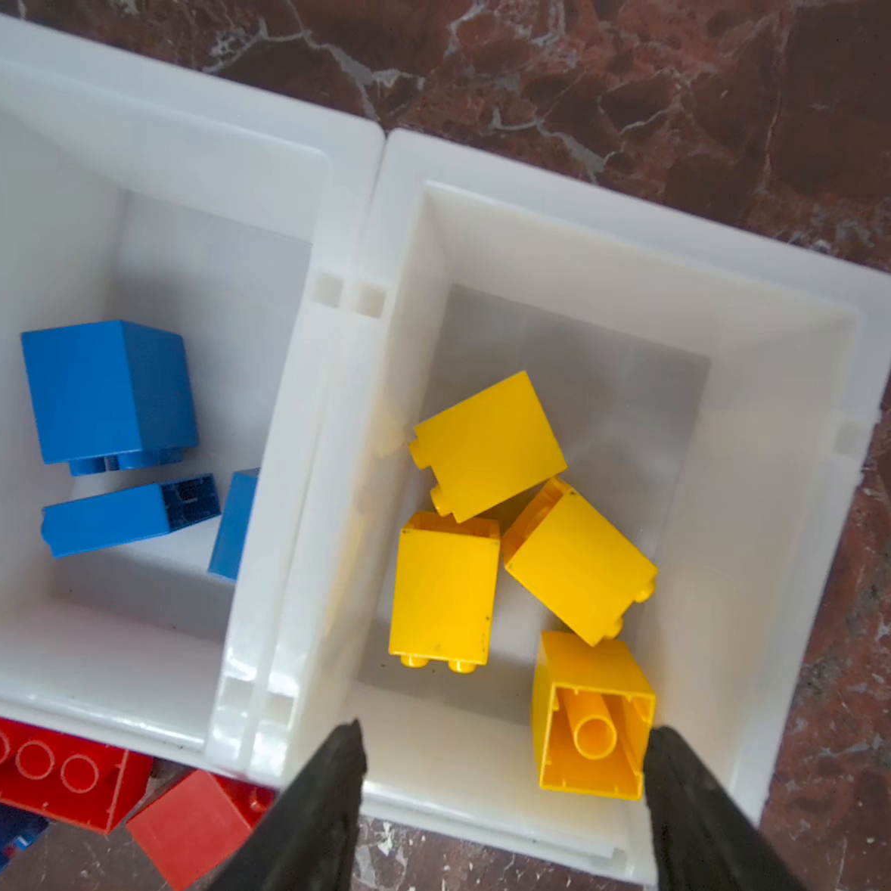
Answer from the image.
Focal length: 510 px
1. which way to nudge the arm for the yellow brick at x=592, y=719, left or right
My answer: right.
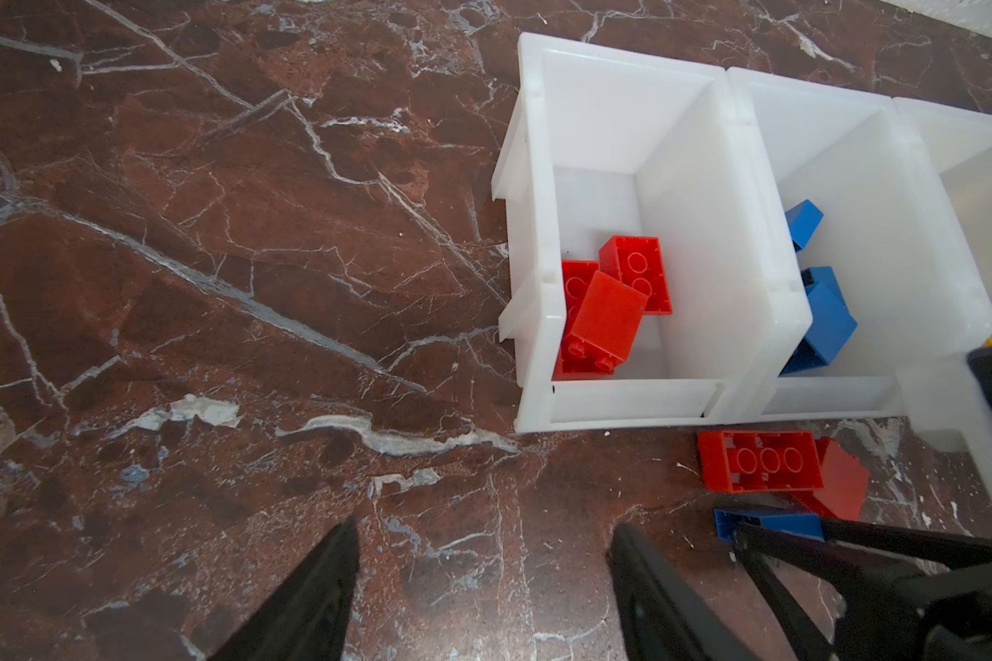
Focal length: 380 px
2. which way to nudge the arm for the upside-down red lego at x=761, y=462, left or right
My answer: right.
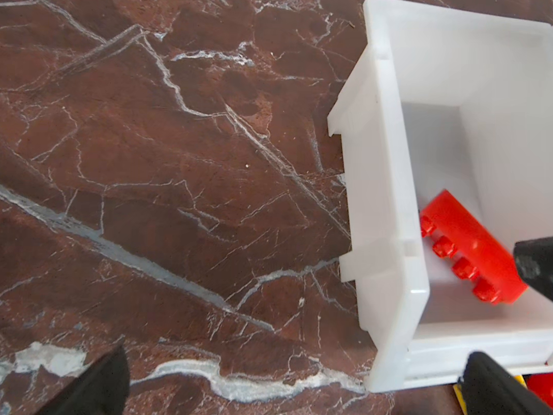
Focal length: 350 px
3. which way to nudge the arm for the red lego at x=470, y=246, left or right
My answer: right.
